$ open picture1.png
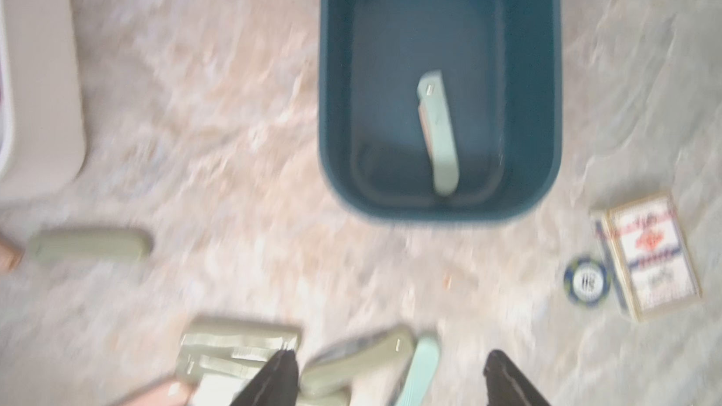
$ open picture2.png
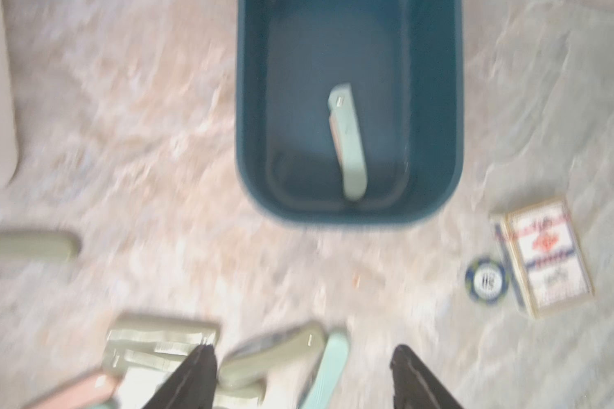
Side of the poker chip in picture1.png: right.
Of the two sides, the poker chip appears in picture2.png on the right.
